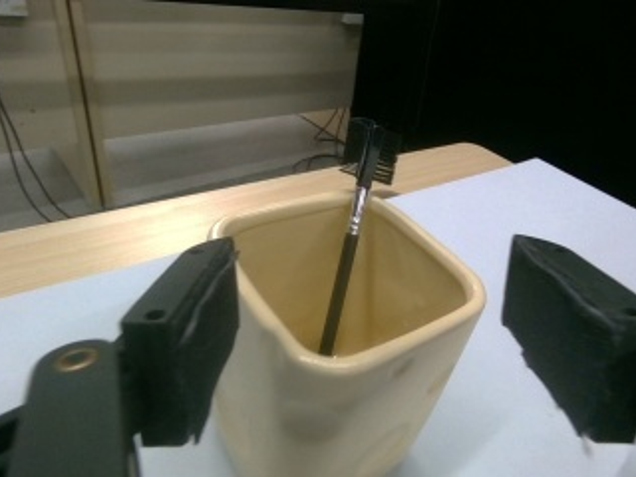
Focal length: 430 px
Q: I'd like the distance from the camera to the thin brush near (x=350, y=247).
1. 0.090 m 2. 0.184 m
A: 2
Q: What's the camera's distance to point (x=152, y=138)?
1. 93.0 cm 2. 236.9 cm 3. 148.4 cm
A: 3
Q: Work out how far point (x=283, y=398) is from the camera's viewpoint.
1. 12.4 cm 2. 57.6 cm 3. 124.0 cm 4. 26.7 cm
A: 1
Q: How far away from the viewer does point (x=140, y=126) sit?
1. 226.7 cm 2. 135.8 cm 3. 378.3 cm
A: 2
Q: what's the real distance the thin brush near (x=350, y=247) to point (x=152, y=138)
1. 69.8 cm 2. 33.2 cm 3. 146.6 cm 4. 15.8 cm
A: 3
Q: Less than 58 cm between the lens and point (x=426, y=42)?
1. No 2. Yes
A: 1
